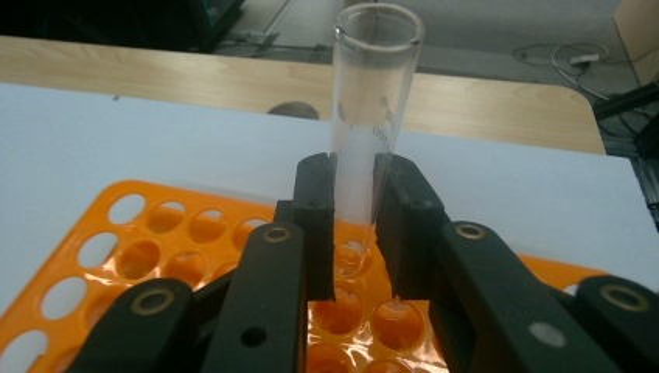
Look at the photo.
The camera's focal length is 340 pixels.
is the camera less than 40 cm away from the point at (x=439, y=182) Yes
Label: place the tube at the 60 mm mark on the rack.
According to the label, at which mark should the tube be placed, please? The tube should be placed at the 60 mm mark.
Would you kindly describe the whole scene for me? A black gripper holds a clear glass test tube upright above an orange rack with round holes. The rack rests on a white surface, with a light wooden edge behind it. Beyond that, a grey floor with some cables is visible in the background.
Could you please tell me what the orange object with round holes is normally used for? Holding test tubes upright
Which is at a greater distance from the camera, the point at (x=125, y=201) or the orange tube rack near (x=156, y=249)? The point at (x=125, y=201)
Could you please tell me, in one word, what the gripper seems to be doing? Grasping
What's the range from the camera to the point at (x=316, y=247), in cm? 8.0 cm
